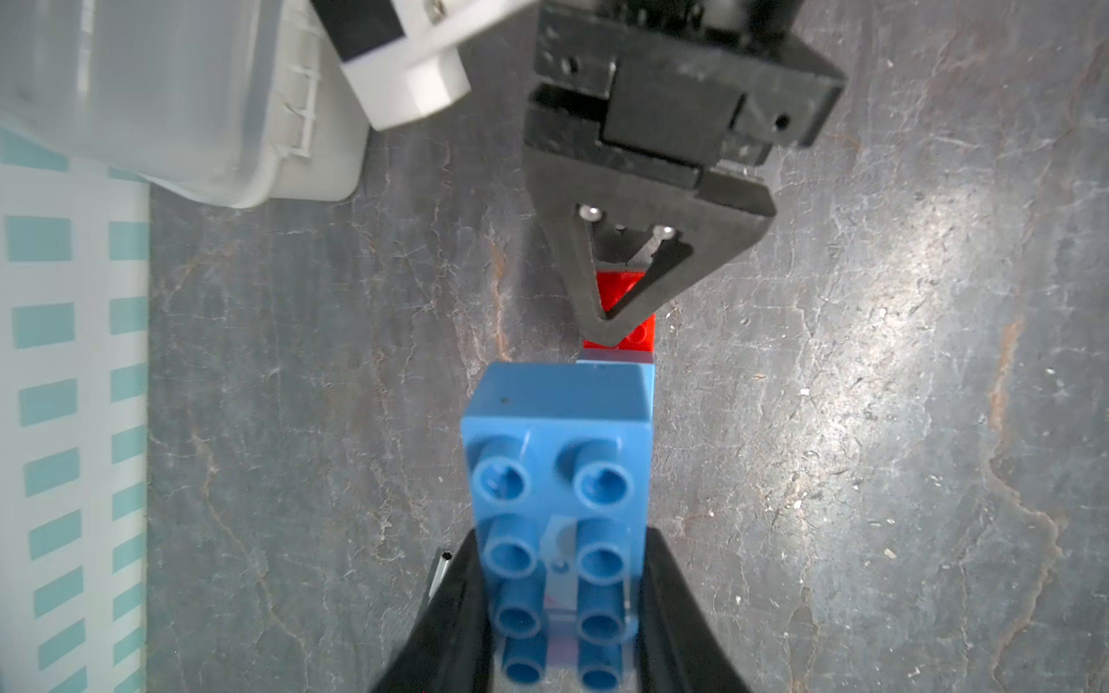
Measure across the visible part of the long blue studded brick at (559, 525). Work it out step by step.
Actual size: about 3.0 cm
Endpoints: (476, 524), (645, 527)
Size in pixels = sqrt((645 - 476)^2 + (527 - 524)^2) = 169 px
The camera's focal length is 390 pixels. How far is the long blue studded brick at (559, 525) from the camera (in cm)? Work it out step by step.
Distance from the camera = focal length * actual size / size in pixels = 390 * 3.0 / 169 = 6.9 cm
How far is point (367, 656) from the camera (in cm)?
32.8
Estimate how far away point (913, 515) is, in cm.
21.3
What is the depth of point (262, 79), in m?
0.164
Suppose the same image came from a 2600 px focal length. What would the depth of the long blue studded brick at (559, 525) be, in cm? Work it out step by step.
Distance from the camera = focal length * actual size / size in pixels = 2600 * 3.0 / 169 = 46.2 cm
